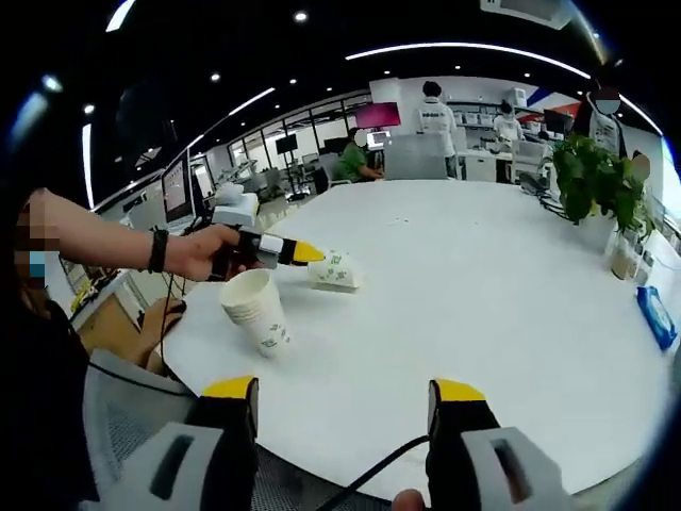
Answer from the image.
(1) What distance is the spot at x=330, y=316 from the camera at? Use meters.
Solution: Around 0.350 metres
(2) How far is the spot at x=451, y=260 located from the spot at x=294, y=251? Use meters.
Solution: Around 0.302 metres
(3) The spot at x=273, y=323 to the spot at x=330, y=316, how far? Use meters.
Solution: Around 0.105 metres
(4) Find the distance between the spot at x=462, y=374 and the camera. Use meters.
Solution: Around 0.215 metres
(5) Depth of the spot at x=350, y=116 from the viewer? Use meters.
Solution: Around 4.324 metres
